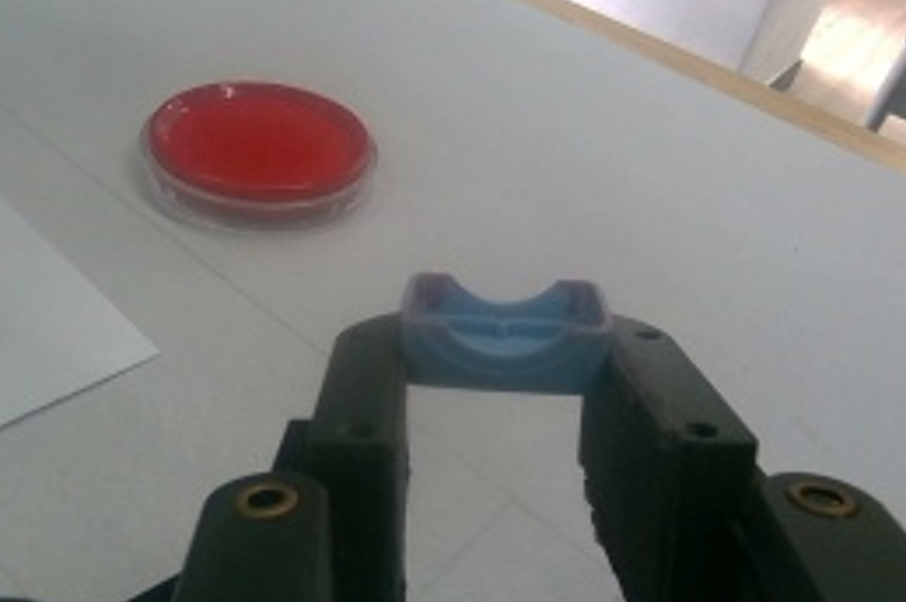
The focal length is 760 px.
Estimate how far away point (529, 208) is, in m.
0.283
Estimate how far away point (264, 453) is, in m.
0.182
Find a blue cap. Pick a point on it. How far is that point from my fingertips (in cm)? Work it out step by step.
Where the fingertips would meet: at (489, 379), depth ≈ 11.2 cm
Blue cap: at (505, 334), depth ≈ 8.4 cm
Ahead = object depth - fingertip depth = 8.4 - 11.2 = -2.8 cm
Right of the fingertips ≈ 0.0 cm
Down from the fingertips ≈ -0.7 cm
Total distance = √(ahead² + right² + down²) = √((-2.8)² + 0.0² + (-0.7)²) = 2.9 cm
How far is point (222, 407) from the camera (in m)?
0.190
